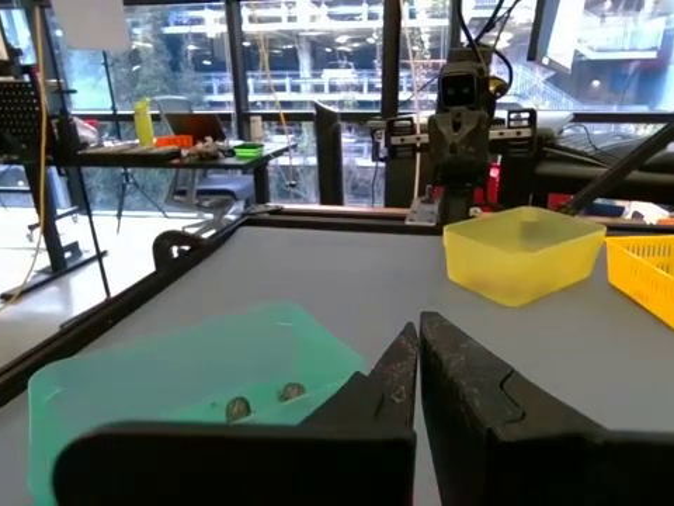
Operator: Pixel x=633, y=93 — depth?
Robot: ~2.99 m.
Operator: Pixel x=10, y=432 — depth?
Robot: ~0.35 m.
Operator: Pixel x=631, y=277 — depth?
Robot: ~0.50 m.
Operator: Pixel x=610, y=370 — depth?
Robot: ~0.38 m.
